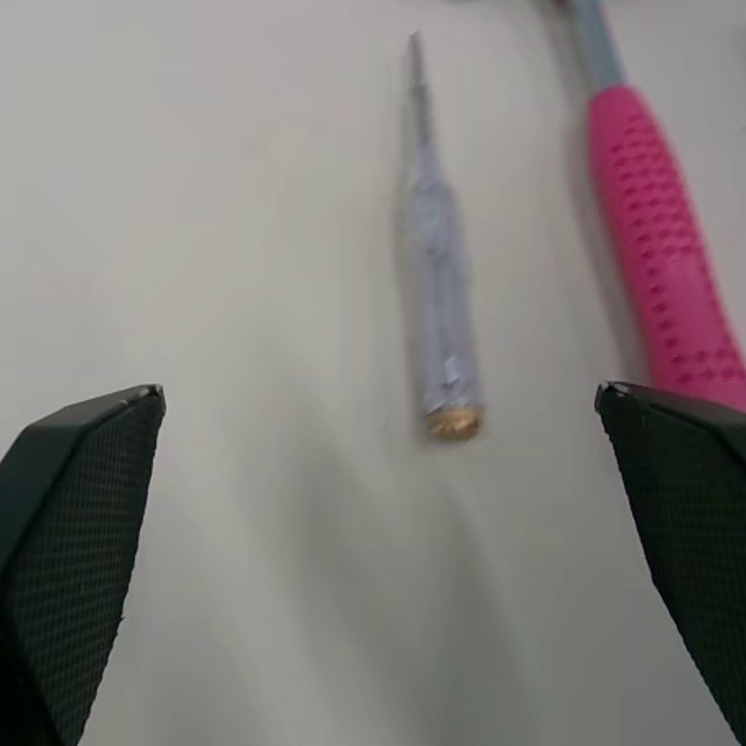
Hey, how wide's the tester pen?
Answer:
The width across the tester pen works out to 1.8 cm.
